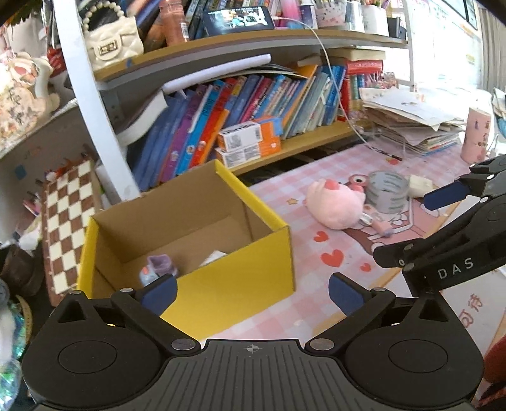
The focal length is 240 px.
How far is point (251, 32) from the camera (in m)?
0.357
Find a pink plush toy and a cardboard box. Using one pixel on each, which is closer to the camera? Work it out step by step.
Pink plush toy: at (336, 204), depth: about 32.4 cm
Cardboard box: at (202, 211), depth: about 41.5 cm
Compare the depths: 32.4 < 41.5
Closer to the camera: pink plush toy
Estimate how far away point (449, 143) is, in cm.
53.3
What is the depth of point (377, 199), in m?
0.374
